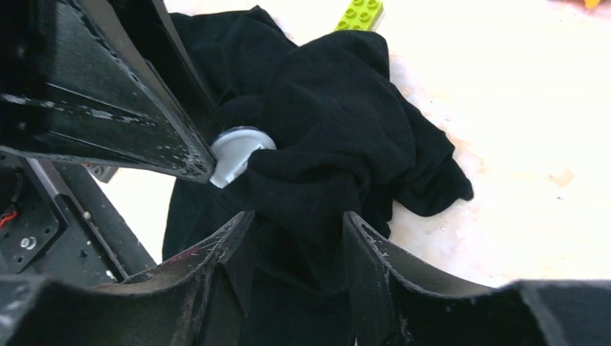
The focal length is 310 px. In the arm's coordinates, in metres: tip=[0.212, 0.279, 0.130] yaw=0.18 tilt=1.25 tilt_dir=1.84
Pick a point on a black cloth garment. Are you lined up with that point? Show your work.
Black cloth garment: pixel (362, 155)
Spot straight below the gripper: (297, 218)
Offset right in the image ≈ 0.031 m
Offset up in the image ≈ 0.032 m
Image right, in the arm's axes = (cos(yaw), sin(yaw)) = (cos(0.18), sin(0.18)) = (0.984, 0.179)
Image up, in the arm's axes = (-sin(yaw), cos(yaw)) = (-0.179, 0.984)
Move = offset right × image right + offset up × image up = 0.031 × (0.984, 0.179) + 0.032 × (-0.179, 0.984) = (0.025, 0.037) m
New position = tip + move = (0.212, 0.279) + (0.025, 0.037) = (0.237, 0.316) m
Distance to move = √(0.025² + 0.037²) = 0.045 m
Lined up (within 0.02 m)? 0.045 ≥ 0.02, so no
